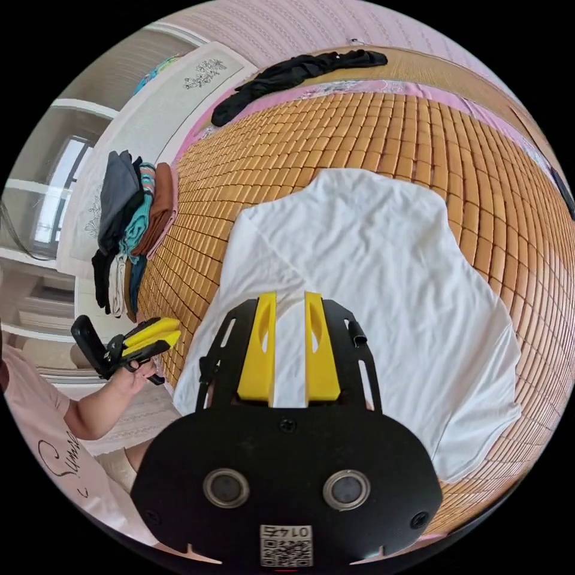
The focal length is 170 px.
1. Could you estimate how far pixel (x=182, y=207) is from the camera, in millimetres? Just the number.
404
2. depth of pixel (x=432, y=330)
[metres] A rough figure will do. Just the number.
0.13
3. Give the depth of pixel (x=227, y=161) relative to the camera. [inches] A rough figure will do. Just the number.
13
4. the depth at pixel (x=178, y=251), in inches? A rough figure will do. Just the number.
15
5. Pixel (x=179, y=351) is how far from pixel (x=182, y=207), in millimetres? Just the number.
402
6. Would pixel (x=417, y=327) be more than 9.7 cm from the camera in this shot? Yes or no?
Yes
